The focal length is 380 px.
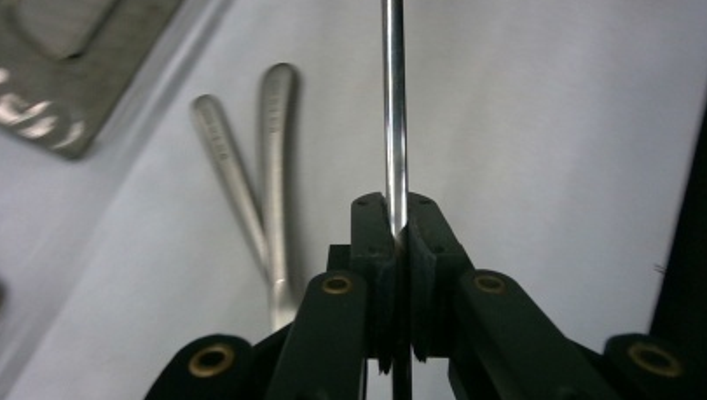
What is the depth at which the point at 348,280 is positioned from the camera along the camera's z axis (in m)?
0.073

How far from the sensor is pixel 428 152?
0.168m

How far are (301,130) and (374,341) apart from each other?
0.120m

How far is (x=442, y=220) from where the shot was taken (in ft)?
0.294

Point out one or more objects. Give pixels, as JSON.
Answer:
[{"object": "thin metal rod", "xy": [391, 119]}]

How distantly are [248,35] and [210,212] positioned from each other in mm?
93

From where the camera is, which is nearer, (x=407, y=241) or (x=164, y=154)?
(x=407, y=241)

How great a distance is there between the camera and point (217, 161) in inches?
6.82

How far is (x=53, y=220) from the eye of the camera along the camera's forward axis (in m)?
0.174

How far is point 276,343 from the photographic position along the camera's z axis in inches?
2.61

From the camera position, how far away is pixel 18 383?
0.509ft

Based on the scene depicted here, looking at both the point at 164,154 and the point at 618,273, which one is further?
the point at 164,154

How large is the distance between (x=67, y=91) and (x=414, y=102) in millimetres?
150

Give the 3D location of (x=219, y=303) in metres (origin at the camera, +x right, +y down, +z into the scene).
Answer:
(-0.056, 0.043, 0.157)

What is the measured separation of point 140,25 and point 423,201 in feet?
0.548

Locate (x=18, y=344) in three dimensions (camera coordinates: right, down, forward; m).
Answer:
(-0.140, 0.060, 0.160)

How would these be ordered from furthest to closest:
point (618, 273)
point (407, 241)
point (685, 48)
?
1. point (685, 48)
2. point (618, 273)
3. point (407, 241)

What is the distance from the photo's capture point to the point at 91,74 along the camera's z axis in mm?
167
